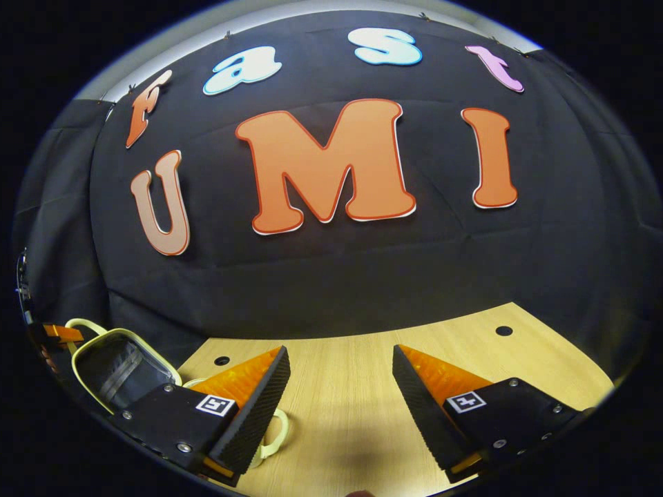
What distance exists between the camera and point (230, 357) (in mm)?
555

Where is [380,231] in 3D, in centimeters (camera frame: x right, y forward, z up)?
(10.7, 47.3, 4.2)

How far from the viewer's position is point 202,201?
1.520ft

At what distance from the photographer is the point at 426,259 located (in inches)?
19.45

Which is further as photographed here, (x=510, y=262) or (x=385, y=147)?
(x=510, y=262)

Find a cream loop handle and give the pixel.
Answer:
(278, 431)

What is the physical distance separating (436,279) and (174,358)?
3.052ft

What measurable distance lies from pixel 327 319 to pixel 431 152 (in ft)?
1.775

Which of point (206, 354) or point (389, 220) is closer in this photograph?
point (389, 220)

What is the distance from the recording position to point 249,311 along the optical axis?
1.889 feet

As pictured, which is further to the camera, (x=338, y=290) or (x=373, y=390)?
(x=338, y=290)

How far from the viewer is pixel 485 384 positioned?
0.233ft

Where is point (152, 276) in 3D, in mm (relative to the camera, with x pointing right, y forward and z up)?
(-582, 536, -96)

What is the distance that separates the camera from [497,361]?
344 mm

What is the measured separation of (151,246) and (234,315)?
356mm

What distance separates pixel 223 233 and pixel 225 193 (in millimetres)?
109

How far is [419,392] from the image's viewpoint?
0.270 ft

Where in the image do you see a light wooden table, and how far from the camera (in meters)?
(347,407), 0.342 meters

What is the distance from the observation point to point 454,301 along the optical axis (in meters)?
0.542
